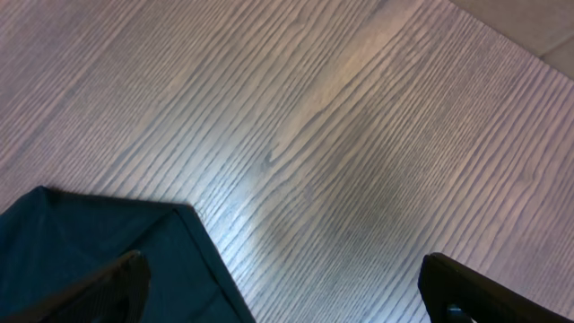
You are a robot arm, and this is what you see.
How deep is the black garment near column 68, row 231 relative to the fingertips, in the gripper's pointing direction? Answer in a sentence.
Only counting the approach direction, the black garment near column 68, row 231 is forward of the fingertip plane by 15.0 cm.

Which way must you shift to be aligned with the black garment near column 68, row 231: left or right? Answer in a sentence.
Compared with the jaws, the black garment near column 68, row 231 is off to the left.

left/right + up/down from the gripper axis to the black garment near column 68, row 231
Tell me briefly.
The gripper should go 20.9 cm left and 10.7 cm down.

